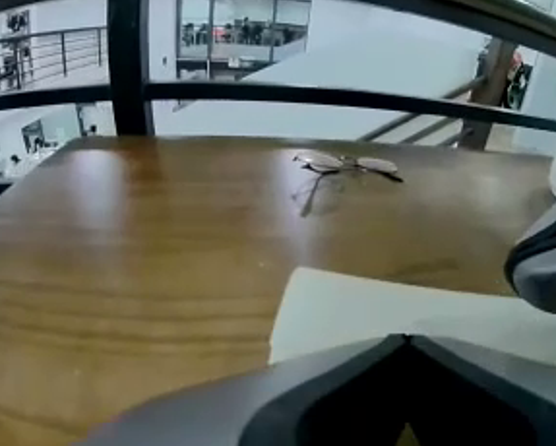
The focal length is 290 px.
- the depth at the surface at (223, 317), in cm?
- Roughly 17.8 centimeters.
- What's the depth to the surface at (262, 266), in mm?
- Roughly 211 millimeters.
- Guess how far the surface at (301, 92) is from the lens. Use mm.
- Roughly 468 millimeters.
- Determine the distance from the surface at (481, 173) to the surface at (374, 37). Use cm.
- Roughly 187.0 centimeters.
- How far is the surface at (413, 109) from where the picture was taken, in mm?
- Roughly 466 millimeters.
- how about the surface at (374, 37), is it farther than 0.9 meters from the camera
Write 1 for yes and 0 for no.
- 1
